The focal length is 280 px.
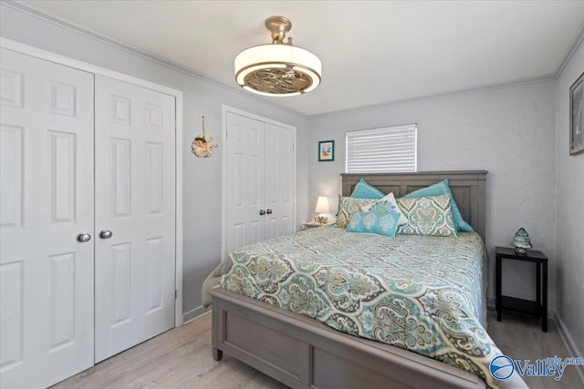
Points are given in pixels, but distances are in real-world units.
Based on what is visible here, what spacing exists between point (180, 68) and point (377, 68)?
1.82 metres

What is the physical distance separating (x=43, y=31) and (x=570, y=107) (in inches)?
153

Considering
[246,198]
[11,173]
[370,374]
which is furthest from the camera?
[246,198]

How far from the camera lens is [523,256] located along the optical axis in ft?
8.55

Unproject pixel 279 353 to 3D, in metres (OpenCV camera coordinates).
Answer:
(-0.08, 0.99, 1.72)

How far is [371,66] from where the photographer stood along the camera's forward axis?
8.36 ft

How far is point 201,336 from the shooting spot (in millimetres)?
2420

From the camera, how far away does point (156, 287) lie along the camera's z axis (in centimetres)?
241

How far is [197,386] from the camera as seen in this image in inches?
71.1

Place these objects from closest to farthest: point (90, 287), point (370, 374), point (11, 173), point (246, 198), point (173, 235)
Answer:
point (370, 374) < point (11, 173) < point (90, 287) < point (173, 235) < point (246, 198)

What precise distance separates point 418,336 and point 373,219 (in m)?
1.62

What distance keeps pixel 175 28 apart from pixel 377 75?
1.83 meters

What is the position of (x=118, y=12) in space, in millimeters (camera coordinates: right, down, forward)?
(-1107, -1162, 1775)

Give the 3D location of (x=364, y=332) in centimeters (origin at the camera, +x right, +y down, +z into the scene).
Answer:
(37, 70, 141)

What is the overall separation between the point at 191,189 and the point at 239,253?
999 millimetres

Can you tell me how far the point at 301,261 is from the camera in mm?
1770

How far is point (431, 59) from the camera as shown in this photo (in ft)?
7.88

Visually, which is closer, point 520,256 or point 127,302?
point 127,302

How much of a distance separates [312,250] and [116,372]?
1.61 meters

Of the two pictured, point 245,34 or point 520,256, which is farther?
point 520,256

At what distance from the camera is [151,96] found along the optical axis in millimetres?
2348

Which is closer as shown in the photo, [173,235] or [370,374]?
[370,374]

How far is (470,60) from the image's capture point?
7.93 ft
